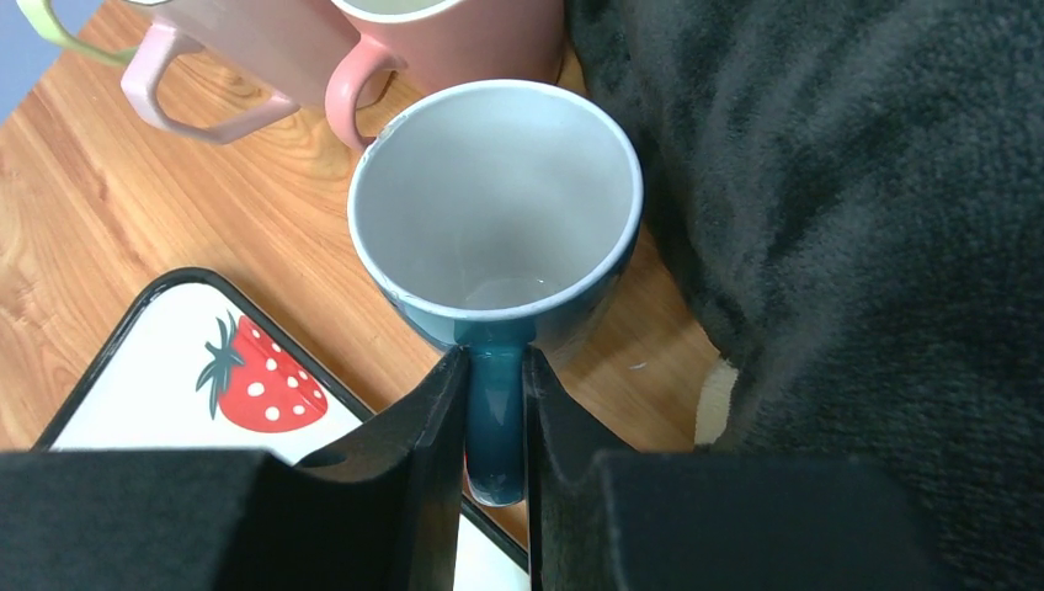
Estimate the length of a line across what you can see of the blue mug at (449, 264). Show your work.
Actual span ≈ 6.8 cm
Endpoints: (348, 219), (580, 322)
Span in the image = √((580 − 348)² + (322 − 219)²) = 254 px
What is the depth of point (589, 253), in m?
0.18
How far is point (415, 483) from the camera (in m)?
0.07
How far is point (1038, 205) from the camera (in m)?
0.06
